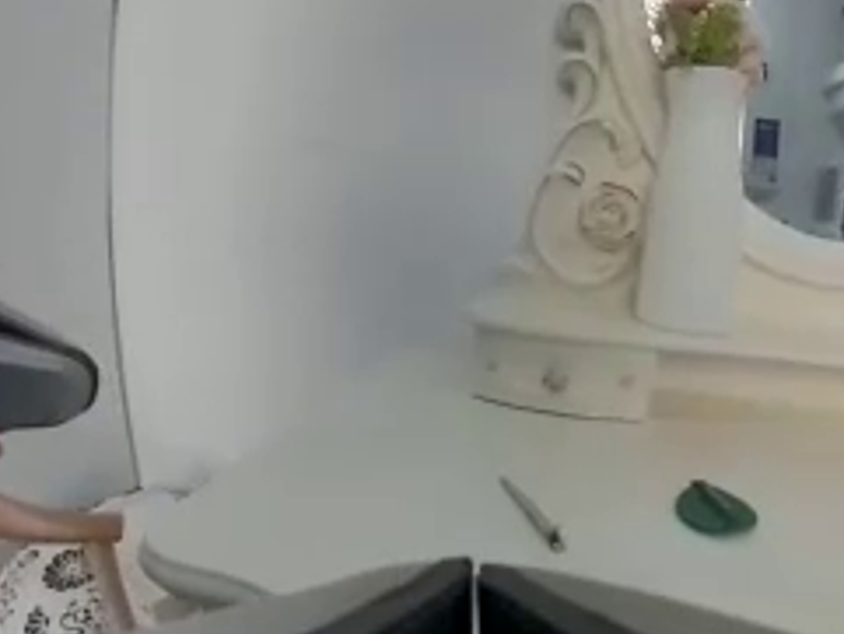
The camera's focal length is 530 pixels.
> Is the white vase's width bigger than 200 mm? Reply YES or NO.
NO.
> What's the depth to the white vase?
455 mm.
